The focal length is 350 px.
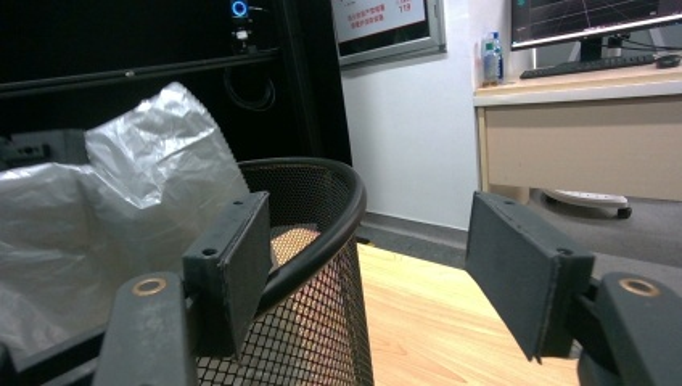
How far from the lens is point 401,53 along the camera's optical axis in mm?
1575

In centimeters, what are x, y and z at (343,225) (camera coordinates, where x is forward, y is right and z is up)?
(14.8, 0.2, -1.4)

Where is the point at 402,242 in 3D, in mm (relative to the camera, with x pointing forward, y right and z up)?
(1848, 336, -254)

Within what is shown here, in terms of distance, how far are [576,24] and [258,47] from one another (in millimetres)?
1370

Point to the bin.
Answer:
[314,320]

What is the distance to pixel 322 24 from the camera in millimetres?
1543

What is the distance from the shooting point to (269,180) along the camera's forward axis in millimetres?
271

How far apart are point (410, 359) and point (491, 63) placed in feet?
4.525

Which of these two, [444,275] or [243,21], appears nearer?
[444,275]

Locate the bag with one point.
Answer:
[143,176]

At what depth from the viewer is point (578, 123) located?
1236 mm

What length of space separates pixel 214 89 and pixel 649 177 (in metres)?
1.656

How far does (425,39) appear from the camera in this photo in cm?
147.1

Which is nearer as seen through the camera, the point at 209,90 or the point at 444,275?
the point at 444,275

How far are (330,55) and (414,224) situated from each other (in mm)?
967

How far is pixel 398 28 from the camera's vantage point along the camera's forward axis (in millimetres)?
1534

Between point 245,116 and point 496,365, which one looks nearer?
point 496,365

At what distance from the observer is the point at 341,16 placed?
1.695 meters

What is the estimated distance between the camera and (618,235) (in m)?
1.526
